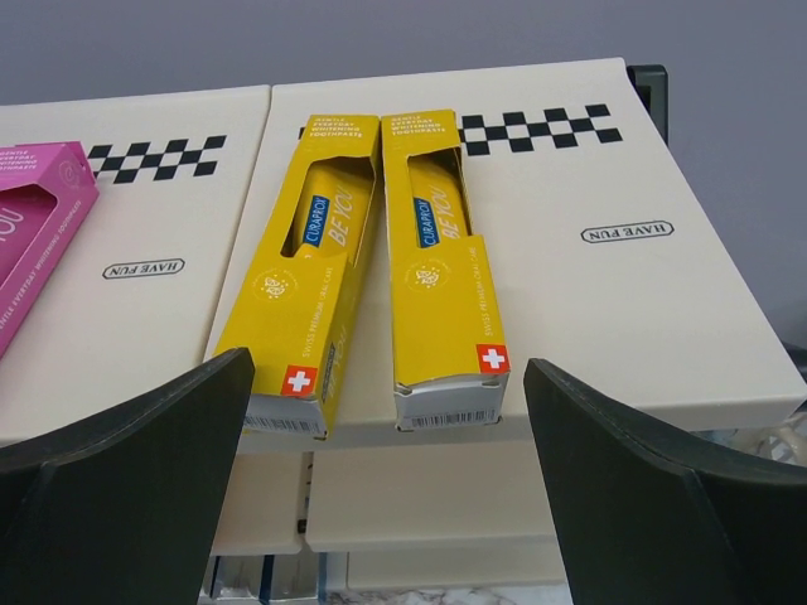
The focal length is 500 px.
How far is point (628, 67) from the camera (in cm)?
31.3
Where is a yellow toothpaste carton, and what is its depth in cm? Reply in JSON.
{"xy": [449, 347], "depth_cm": 15.3}
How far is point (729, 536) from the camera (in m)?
0.054
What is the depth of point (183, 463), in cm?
10.4
